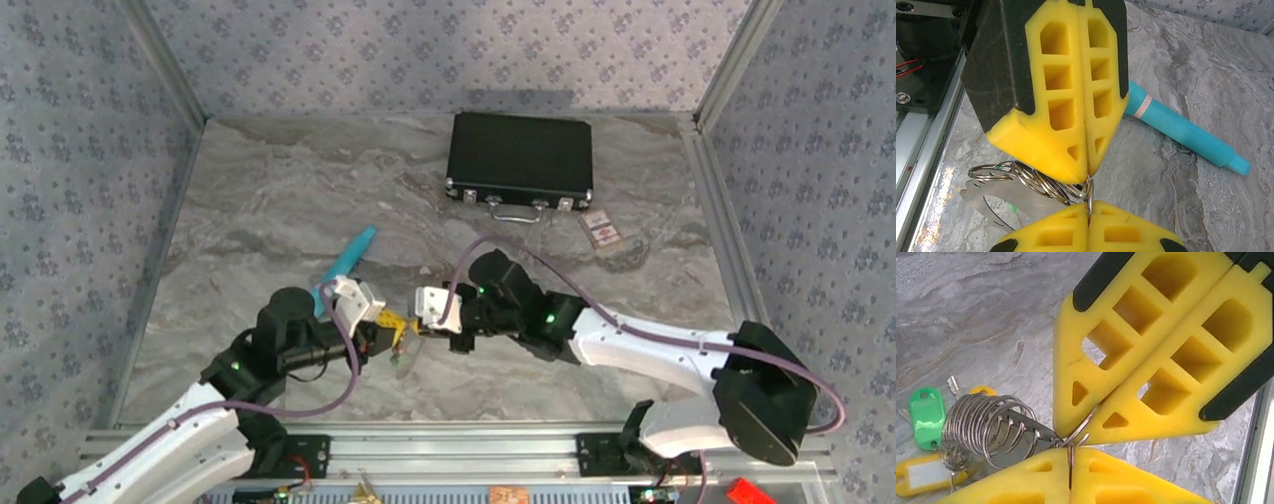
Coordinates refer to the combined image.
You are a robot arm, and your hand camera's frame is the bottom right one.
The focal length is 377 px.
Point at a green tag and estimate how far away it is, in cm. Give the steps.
Pixel: (926, 418)
Edges: (927, 387), (927, 450)
Apparent size = 450 - 387 = 63 px
Real size: about 4.4 cm
Depth = focal length * real size / apparent size = 377 * 4.4 / 63 = 26.3 cm
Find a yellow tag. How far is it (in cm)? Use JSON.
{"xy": [922, 475], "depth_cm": 23.4}
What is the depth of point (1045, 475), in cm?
7.6
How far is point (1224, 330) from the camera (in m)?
0.098
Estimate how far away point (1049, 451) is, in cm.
8.7
